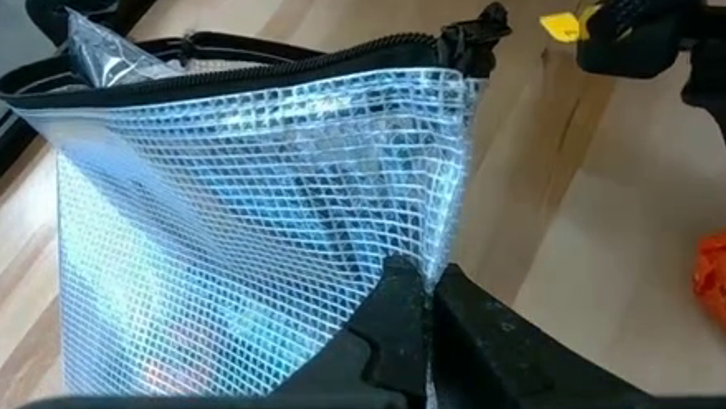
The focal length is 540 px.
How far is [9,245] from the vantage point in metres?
0.339

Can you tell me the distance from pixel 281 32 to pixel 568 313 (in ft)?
0.847

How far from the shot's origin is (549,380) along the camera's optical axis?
0.200 ft

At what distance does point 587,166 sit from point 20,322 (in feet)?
1.079

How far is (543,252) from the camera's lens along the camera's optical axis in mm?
263

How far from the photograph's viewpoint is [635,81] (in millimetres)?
292

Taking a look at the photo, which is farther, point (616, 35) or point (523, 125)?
point (523, 125)

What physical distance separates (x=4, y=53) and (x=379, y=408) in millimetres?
2202

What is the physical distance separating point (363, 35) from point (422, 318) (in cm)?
30.0

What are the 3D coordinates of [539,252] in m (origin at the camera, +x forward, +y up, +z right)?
(0.263, -0.024, 0.087)

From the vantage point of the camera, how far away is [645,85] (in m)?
0.290

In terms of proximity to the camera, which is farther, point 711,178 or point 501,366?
point 711,178

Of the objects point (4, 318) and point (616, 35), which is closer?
point (616, 35)

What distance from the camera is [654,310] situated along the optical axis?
9.45 inches

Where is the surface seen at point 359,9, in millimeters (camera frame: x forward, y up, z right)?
(363, 134, -2)

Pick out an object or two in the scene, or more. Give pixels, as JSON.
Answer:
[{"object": "mesh pouch", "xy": [257, 201]}]

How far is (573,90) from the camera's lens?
0.981 feet

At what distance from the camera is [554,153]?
0.934 ft
